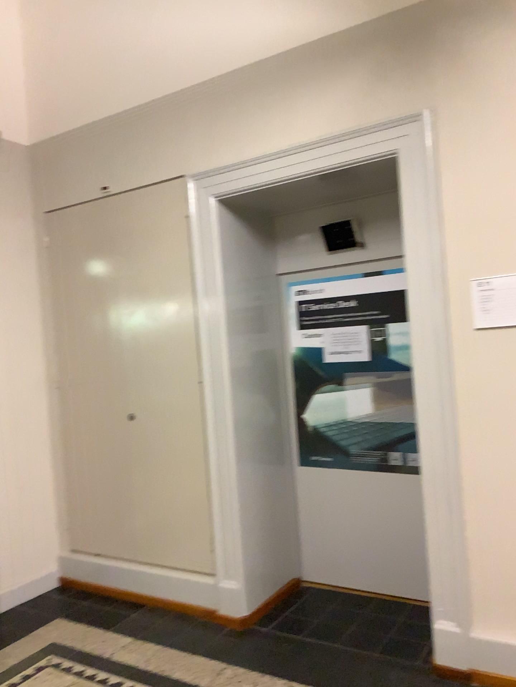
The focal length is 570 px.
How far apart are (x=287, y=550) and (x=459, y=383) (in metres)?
1.66

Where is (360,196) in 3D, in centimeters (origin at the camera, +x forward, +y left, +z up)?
(329, -59, 81)

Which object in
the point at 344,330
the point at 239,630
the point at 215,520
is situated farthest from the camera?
the point at 344,330

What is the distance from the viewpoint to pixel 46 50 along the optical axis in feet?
12.7

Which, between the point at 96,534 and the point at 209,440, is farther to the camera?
the point at 96,534

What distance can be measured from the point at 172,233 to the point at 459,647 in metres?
2.55

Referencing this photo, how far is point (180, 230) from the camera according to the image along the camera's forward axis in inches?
131

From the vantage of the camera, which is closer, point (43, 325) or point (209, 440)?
point (209, 440)

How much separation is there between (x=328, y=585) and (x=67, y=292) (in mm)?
2531

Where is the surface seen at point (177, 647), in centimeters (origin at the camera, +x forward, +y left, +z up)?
(290, 40, -158)

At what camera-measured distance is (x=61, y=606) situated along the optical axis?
349 cm

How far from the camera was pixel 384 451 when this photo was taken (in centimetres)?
337

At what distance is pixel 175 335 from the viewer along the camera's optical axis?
3371mm

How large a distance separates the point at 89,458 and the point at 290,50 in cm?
277

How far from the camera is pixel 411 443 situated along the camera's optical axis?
10.8ft

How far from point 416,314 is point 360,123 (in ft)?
3.12

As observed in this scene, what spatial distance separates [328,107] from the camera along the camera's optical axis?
110 inches

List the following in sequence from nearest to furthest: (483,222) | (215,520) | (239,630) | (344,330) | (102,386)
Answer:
(483,222), (239,630), (215,520), (344,330), (102,386)

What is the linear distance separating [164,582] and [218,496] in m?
0.71

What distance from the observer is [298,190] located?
3158 millimetres

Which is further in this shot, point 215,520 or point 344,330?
point 344,330

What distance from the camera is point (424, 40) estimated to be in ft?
8.40

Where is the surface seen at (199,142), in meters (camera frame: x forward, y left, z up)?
(3.23, 0.33, 1.10)
